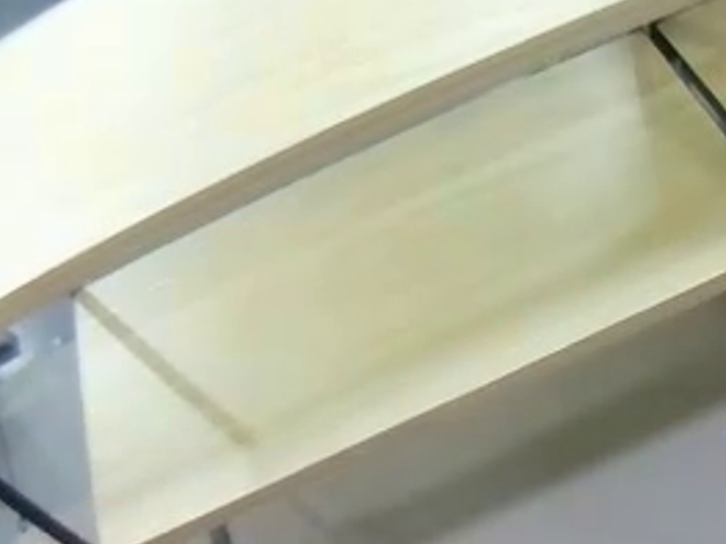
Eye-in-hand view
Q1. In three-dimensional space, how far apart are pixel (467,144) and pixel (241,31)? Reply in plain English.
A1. The distance is about 210 mm.

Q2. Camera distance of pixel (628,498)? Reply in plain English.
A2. Around 587 mm.

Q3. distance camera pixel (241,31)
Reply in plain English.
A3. I'd estimate 420 mm.

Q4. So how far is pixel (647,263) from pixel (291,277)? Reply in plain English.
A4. It's about 204 mm.

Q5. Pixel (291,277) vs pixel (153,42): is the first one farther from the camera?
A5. yes

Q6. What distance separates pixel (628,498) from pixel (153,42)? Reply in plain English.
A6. I'd say 382 mm.

